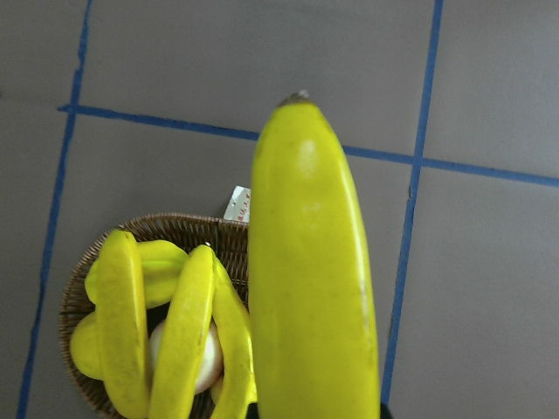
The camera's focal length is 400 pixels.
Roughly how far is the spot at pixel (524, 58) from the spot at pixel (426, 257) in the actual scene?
26.3 centimetres

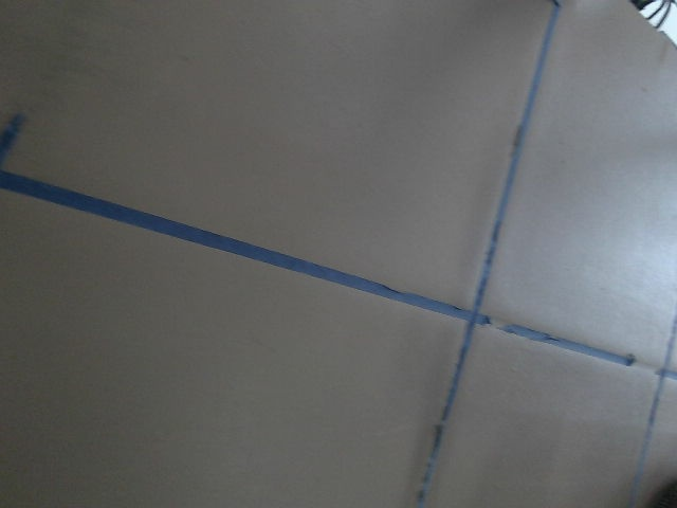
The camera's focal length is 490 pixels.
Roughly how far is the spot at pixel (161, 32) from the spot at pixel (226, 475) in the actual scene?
30.7 centimetres

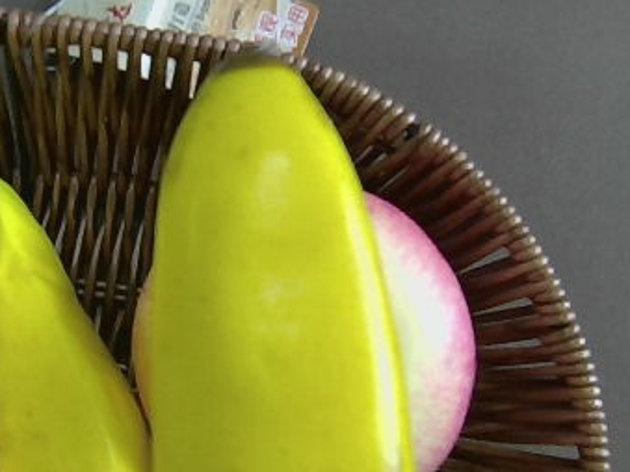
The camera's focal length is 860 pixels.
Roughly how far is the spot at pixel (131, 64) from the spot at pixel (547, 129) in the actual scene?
12.8 centimetres

